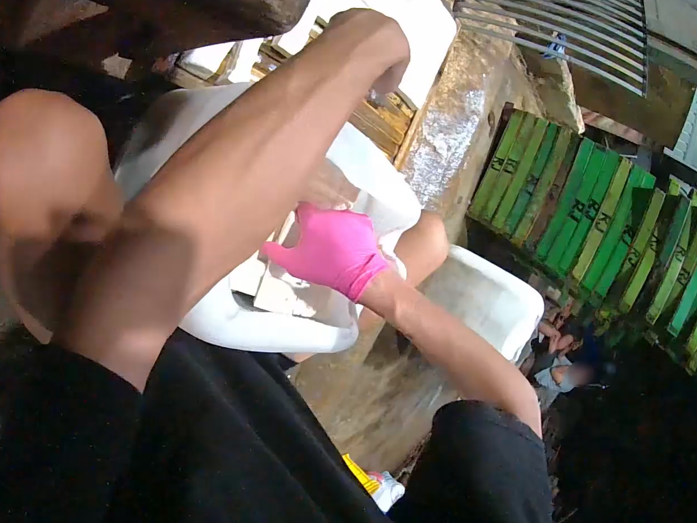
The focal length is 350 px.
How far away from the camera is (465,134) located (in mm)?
929

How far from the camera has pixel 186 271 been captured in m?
0.159

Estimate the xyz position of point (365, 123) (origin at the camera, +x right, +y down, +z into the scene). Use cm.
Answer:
(4.1, -28.1, 67.0)

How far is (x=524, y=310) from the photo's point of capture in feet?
3.064

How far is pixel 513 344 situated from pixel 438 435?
2.536 feet

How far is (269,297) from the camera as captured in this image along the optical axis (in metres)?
0.422

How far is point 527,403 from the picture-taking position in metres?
0.320

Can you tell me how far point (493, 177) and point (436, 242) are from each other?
0.854 metres

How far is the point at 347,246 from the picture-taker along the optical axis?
0.368 metres

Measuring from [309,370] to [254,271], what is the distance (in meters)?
0.618

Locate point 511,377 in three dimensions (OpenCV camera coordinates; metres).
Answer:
(0.180, 0.119, 0.329)

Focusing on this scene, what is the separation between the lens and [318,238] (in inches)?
14.67

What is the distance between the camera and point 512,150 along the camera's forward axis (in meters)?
1.140

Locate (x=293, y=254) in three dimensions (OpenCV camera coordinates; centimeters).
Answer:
(-6.2, -0.8, 38.7)

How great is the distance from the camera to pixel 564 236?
988 millimetres
